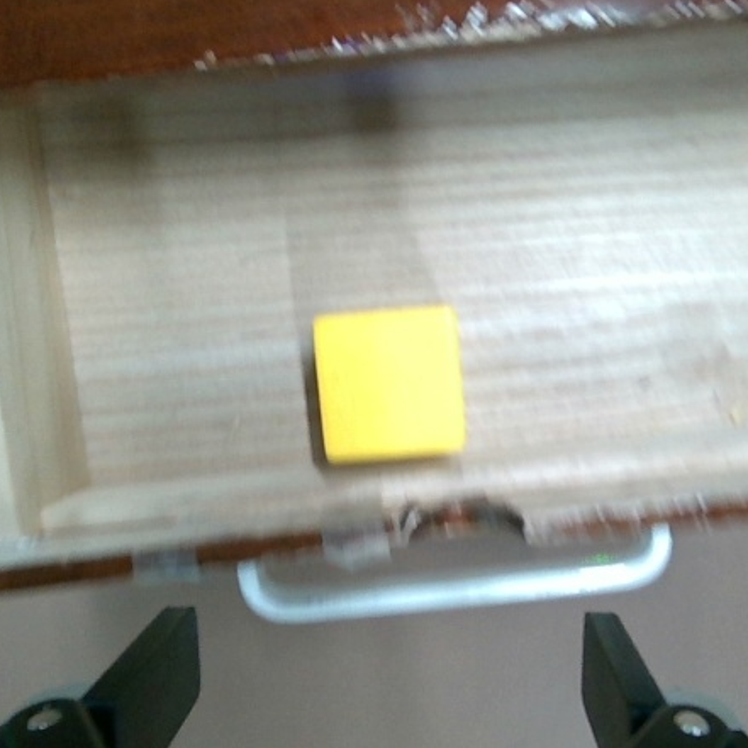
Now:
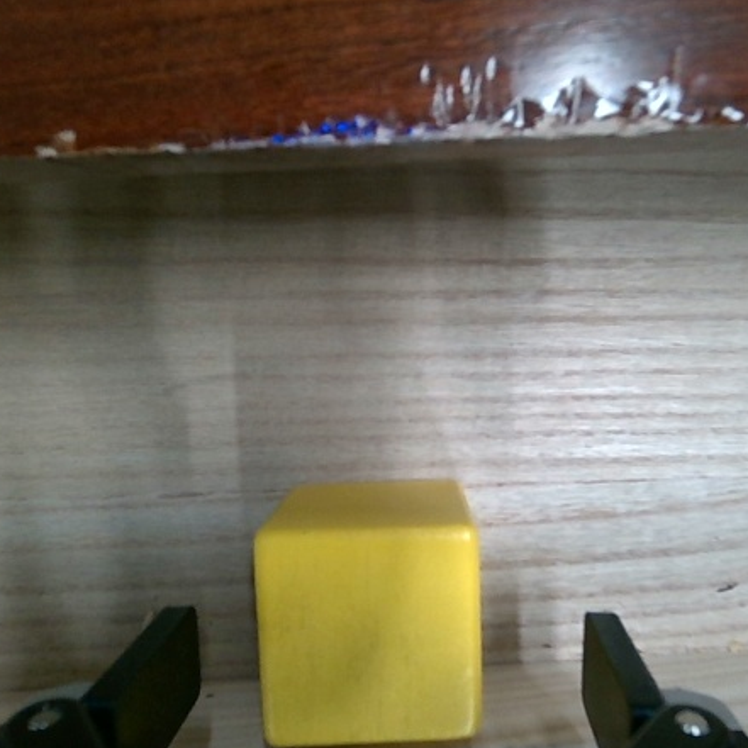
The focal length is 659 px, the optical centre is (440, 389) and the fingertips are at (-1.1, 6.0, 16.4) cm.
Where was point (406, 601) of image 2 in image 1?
[411, 359]
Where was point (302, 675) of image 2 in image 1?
[348, 409]
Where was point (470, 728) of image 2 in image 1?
[461, 445]
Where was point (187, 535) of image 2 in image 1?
[259, 362]
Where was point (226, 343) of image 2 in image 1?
[280, 225]
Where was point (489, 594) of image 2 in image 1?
[473, 392]
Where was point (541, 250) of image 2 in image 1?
[493, 147]
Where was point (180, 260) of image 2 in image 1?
[246, 169]
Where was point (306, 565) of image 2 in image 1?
[345, 338]
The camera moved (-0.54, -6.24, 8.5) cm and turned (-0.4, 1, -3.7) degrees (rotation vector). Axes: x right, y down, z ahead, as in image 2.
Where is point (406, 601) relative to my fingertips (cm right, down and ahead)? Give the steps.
Match in image 1: (411, 359)
Lens distortion: small
Without the rotation = (411, 359) rotated by (0.4, -1, 3.7) degrees = (402, 352)
Shift in y = 352 - 601 = -249 px
Pixels from centre = 352 - 389 = -37 px
Depth = (focal length · move down - pixels from centre · move ahead) / shift = (659 · (-6.24) - (-37) · 8.5) / (-249) = (-4112.16 - (-314.5)) / (-249) = -3797.66 / (-249) = 15.3 cm
Right of the camera = (x - centre x) · depth / focal length = (406 - 440) · 15.3 / 659 = -0.8 cm
Down from the camera = (y - centre y) · depth / focal length = (601 - 389) · 15.3 / 659 = 4.9 cm
Offset = (right, down, depth) - fingertips = (-0.8, 4.9, 15.3) - (-1.1, 6.0, 16.4) = (0.3, -1.1, -1.1) cm
Between the fingers? maybe
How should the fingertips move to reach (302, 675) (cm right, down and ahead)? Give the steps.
Match in image 1: (348, 409)
Lens distortion: small
Without the rotation = (348, 409) rotated by (0.4, -1, 3.7) degrees = (335, 398)
Shift in y = 398 - 675 = -277 px
Pixels from centre = 398 - 389 = 9 px
Depth = (focal length · move down - pixels from centre · move ahead) / shift = (659 · (-6.24) - 9 · 8.5) / (-277) = (-4112.16 - 76.5) / (-277) = -4188.66 / (-277) = 15.1 cm
Right of the camera = (x - centre x) · depth / focal length = (302 - 440) · 15.1 / 659 = -3.2 cm
Down from the camera = (y - centre y) · depth / focal length = (675 - 389) · 15.1 / 659 = 6.6 cm
Offset = (right, down, depth) - fingertips = (-3.2, 6.6, 15.1) - (-1.1, 6.0, 16.4) = (-2.1, 0.6, -1.3) cm
Between the fingers? maybe
